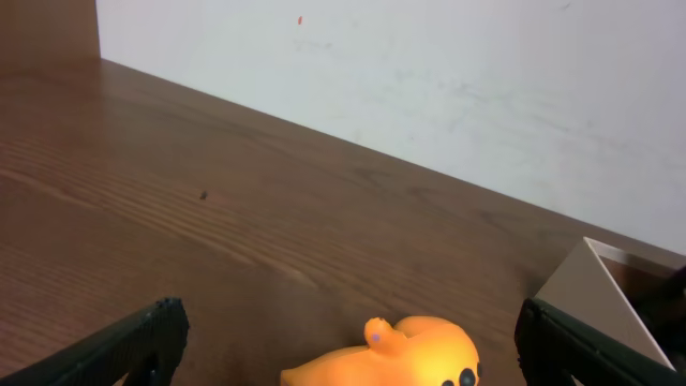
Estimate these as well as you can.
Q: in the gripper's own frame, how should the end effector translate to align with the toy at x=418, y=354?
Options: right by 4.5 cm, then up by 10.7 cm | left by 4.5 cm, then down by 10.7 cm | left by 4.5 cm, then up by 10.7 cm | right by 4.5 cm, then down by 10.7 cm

right by 4.5 cm, then down by 10.7 cm

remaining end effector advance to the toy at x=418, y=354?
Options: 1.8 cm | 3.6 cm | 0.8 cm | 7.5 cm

7.5 cm

